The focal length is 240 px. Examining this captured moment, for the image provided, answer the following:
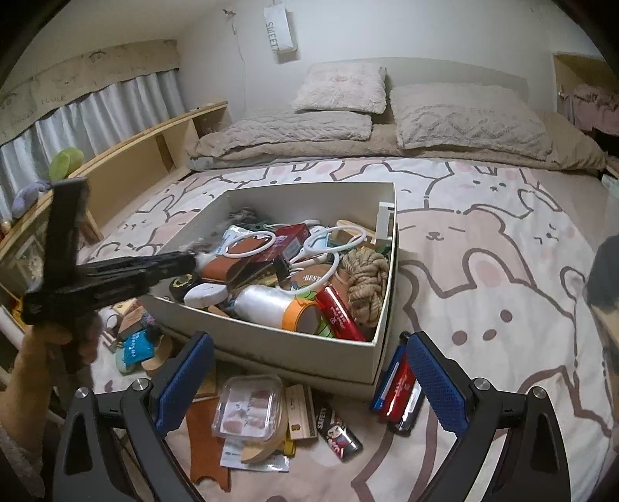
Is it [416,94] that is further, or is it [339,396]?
[416,94]

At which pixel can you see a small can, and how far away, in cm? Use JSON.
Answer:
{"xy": [340, 436], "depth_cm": 17.1}

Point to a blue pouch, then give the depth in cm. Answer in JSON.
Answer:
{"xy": [135, 348], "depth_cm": 27.2}

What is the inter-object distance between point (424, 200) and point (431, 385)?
1.635 feet

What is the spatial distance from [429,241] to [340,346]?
313 millimetres

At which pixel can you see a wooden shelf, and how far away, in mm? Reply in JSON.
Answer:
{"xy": [146, 154], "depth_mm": 1008}

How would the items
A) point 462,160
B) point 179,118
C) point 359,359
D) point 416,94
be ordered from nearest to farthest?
point 359,359 → point 462,160 → point 416,94 → point 179,118

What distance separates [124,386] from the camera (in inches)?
9.53

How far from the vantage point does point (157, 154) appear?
3.535ft

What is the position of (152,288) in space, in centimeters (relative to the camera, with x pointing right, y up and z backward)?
(-22.6, -5.1, -29.1)

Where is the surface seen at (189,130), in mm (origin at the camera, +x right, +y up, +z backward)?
(-615, 636, -1019)

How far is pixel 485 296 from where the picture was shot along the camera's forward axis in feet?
0.865

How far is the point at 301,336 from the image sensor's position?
156mm

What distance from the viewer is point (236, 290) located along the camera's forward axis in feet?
0.918

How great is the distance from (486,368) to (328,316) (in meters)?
0.192

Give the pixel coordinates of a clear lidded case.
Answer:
[247,407]

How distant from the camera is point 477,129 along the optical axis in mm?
618

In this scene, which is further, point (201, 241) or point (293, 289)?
point (201, 241)

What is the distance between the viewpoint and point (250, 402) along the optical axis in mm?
197

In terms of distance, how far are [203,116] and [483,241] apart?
1.629 meters

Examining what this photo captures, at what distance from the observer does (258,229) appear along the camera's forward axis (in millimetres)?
410
